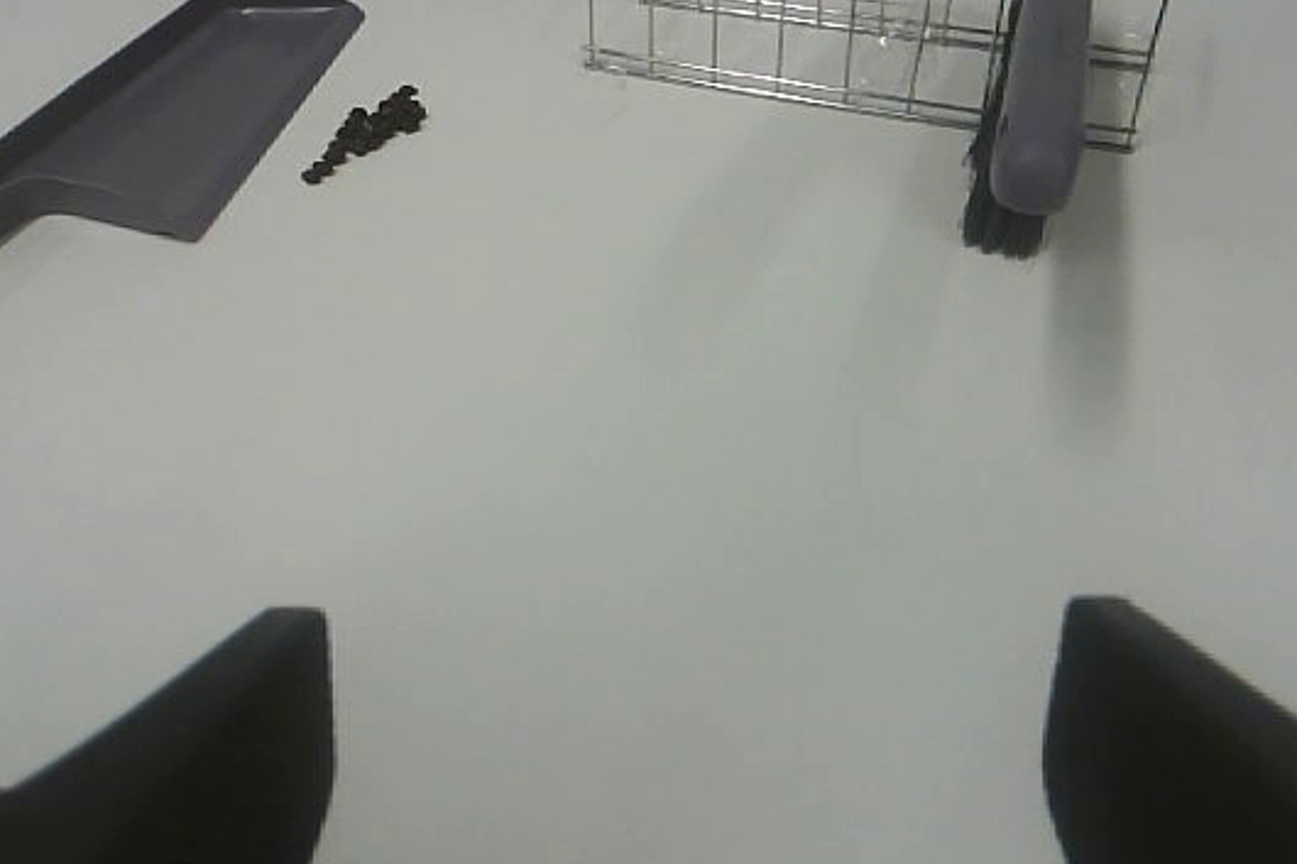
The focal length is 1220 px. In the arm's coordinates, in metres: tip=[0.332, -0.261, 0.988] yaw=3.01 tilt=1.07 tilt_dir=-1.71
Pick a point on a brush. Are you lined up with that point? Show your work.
Brush: pixel (1036, 67)
Where the gripper would land if lowered straight down: below the picture
Error right in the picture ≈ 0.133 m
Error up in the picture ≈ 0.307 m
Picture right, in the arm's axes = (cos(yaw), sin(yaw)) = (cos(3.01), sin(3.01)) = (-0.991, 0.131)
Picture up, in the arm's axes = (-sin(yaw), cos(yaw)) = (-0.131, -0.991)
Move = error right × picture right + error up × picture up = 0.133 × (-0.991, 0.131) + 0.307 × (-0.131, -0.991) = (-0.172, -0.287) m
Goal = tip + move = (0.332, -0.261) + (-0.172, -0.287) = (0.160, -0.548) m
Length of the move = √((-0.172)² + (-0.287)²) = 0.335 m
Lined up (within 0.02 m)? 0.335 ≥ 0.02, so no
